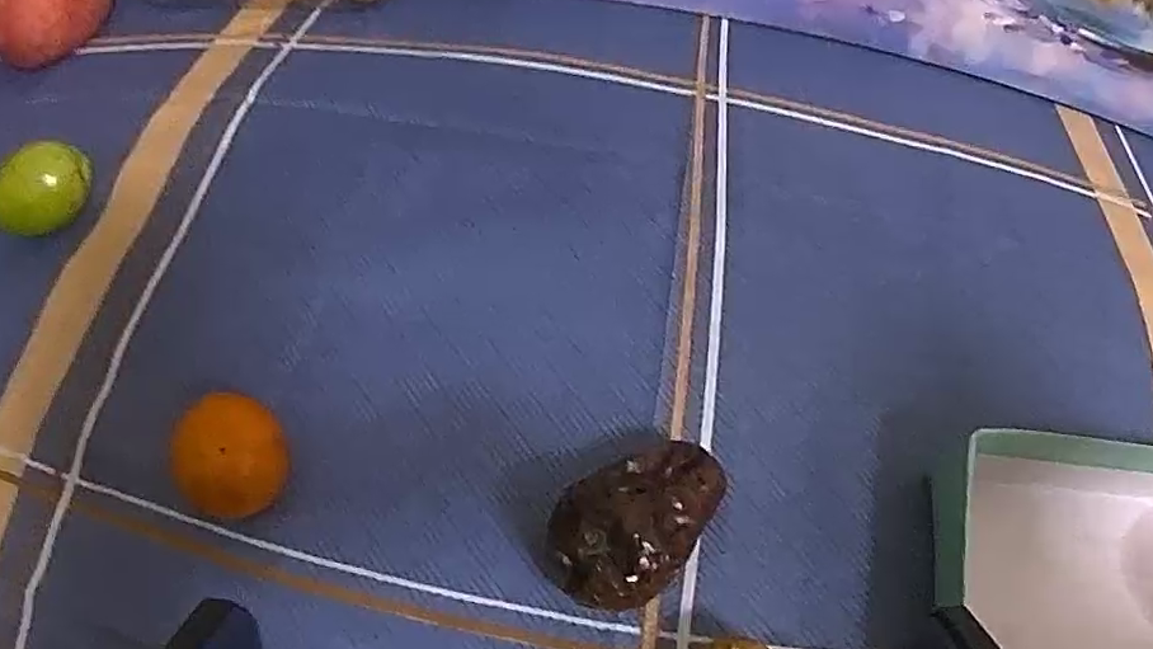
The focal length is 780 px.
### Can I get the width of the dark brown wrinkled fruit @ (x=624, y=528), in meters? Just the number.
0.035

### Distance from the orange @ (x=229, y=448) to the dark brown wrinkled fruit @ (x=624, y=528), in meters? Just the number.
0.110

